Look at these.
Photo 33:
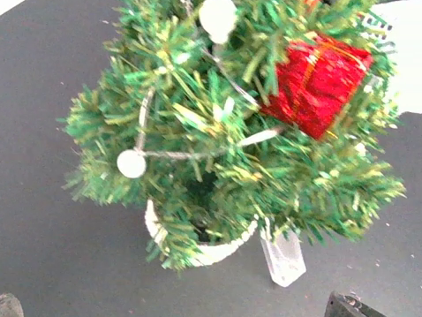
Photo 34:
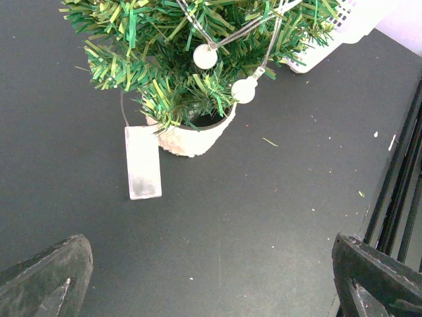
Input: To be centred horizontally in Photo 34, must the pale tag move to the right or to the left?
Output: right
